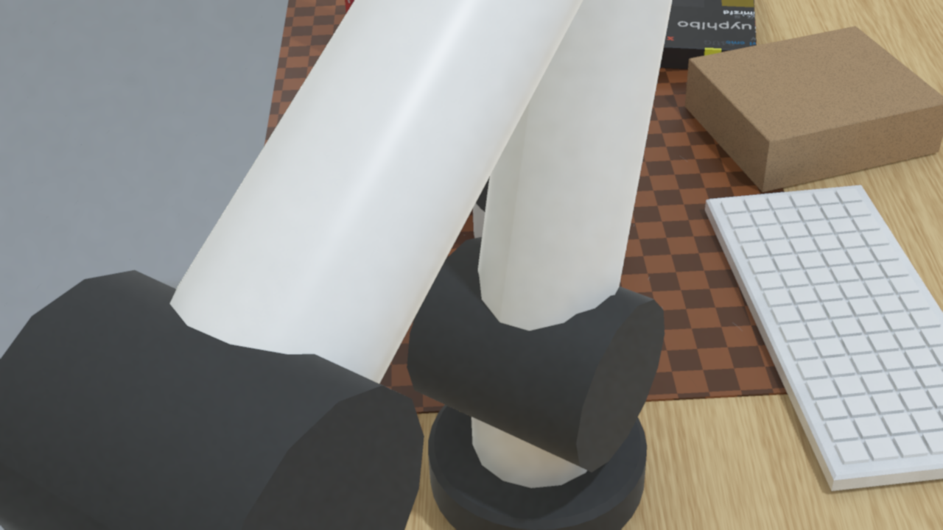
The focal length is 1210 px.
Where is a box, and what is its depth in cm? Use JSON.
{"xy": [813, 107], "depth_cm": 101.7}
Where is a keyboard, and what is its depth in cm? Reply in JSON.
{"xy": [843, 329], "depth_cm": 85.2}
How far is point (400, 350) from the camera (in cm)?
87.4
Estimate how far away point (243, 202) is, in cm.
42.7
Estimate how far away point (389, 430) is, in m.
0.40
